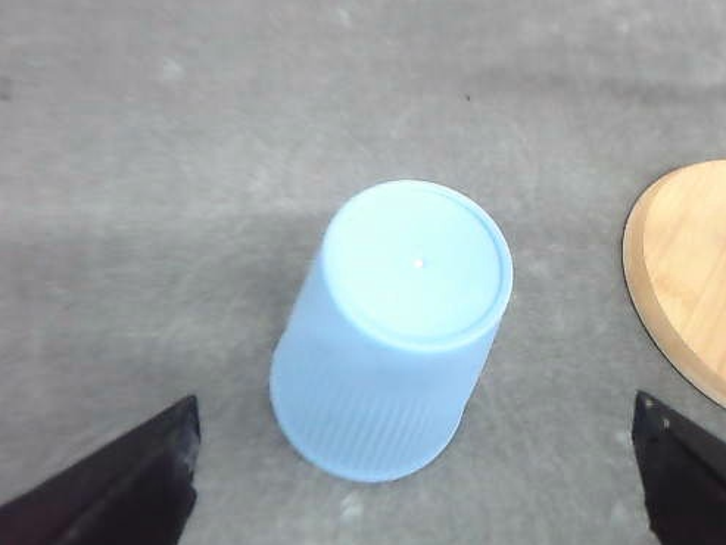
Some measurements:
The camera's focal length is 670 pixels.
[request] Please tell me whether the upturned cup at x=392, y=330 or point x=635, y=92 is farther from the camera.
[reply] Looks like point x=635, y=92.
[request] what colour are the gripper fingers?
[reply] Black
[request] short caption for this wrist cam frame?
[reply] Upside-down cup between gripper fingers
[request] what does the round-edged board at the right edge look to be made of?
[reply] It looks like light wood, possibly bamboo.
